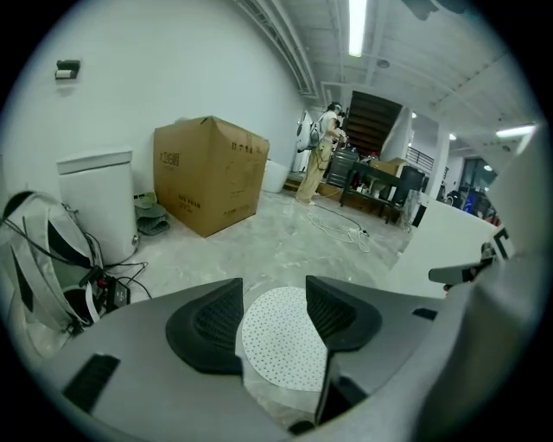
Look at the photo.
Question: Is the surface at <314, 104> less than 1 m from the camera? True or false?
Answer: false

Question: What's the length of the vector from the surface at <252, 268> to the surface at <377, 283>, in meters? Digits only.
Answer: 0.728

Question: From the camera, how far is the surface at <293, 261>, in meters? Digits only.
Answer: 0.700

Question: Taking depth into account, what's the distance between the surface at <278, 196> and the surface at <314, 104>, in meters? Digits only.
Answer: 3.694

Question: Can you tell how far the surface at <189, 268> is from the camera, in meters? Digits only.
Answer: 0.497

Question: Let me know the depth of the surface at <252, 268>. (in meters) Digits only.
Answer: 0.596

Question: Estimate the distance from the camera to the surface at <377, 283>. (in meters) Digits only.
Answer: 0.609

